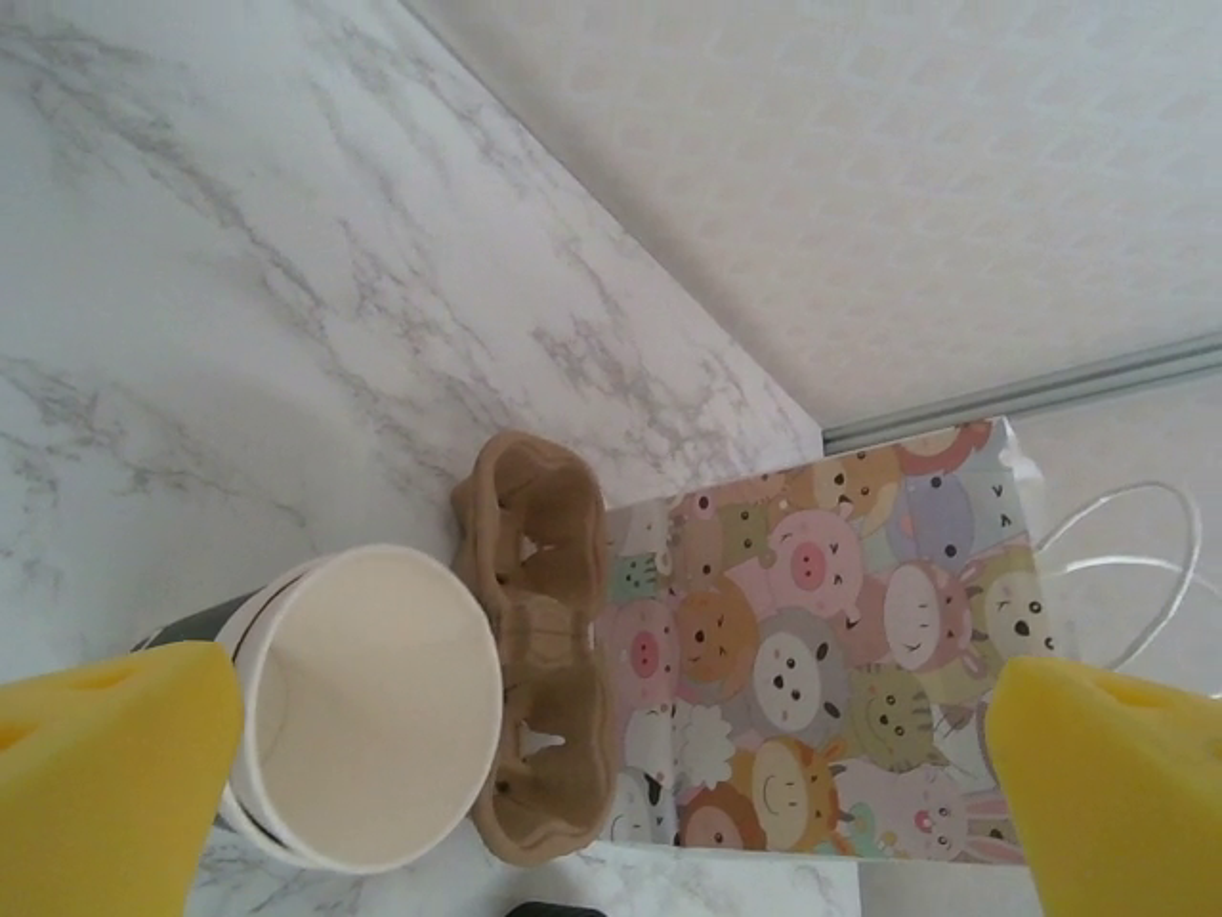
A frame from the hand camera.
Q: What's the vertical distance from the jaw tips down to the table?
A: ~24.9 cm.
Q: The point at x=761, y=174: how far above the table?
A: ~11.8 cm.
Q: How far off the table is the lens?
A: ~30.7 cm.
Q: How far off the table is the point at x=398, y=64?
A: ~0.0 cm.
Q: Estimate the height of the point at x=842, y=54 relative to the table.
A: ~21.5 cm.
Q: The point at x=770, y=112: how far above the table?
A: ~15.2 cm.
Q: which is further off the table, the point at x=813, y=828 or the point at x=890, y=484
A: The point at x=890, y=484.
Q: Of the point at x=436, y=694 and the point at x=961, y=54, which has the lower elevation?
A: The point at x=436, y=694.
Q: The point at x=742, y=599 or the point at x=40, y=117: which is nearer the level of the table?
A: The point at x=40, y=117.
